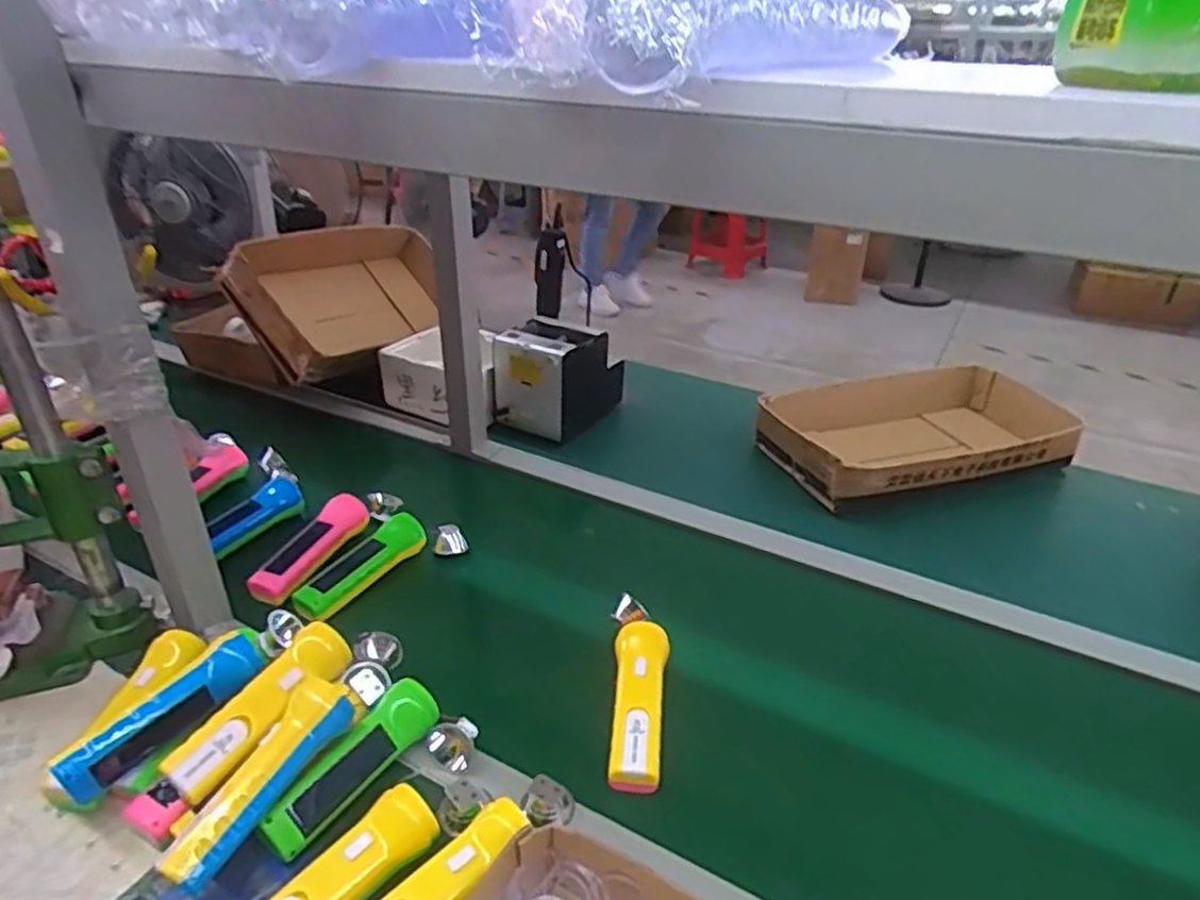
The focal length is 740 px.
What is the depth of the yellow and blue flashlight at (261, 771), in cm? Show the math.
Edges: (359, 669), (167, 878)
Real span ≈ 22.2 cm
Span in pixels = √((359 - 167)² + (878 - 669)²) = 284 px
Distance = focal length · real span / span in pixels = 740 · 22.2 / 284 = 57.8 cm
